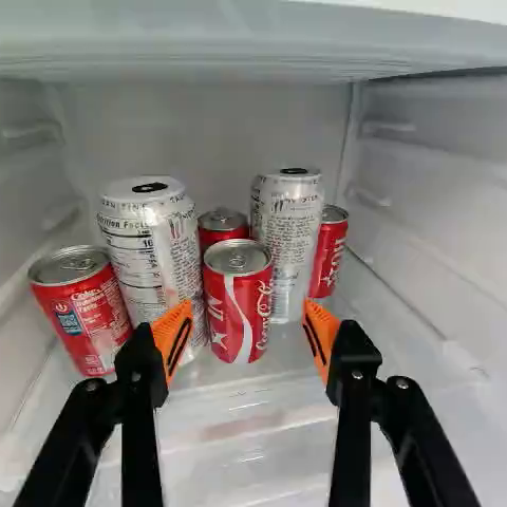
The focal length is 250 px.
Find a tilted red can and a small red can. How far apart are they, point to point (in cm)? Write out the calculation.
Tilted red can: at (87, 322), depth ≈ 18.6 cm
Small red can: at (238, 304), depth ≈ 19.1 cm
Difference across the image ≈ 11.3 cm
Depth difference = 19.1 − 18.6 = 0.5 cm
Total distance = √(difference across the image² + depth difference²) = √(11.3² + 0.5²) = 11.3 cm
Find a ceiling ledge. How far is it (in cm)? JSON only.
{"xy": [217, 42], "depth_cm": 9.6}
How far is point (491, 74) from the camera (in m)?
0.186
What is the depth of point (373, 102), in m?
0.313
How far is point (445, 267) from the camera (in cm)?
24.9
